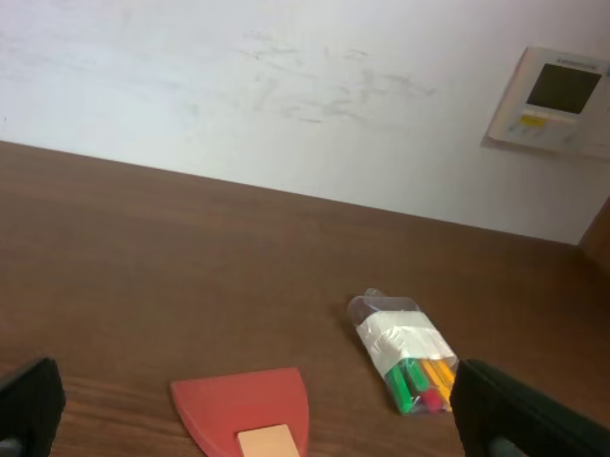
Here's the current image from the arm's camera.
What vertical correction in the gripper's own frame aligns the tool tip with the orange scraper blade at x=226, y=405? Down 15.4 cm
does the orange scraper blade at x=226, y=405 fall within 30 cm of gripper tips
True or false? True
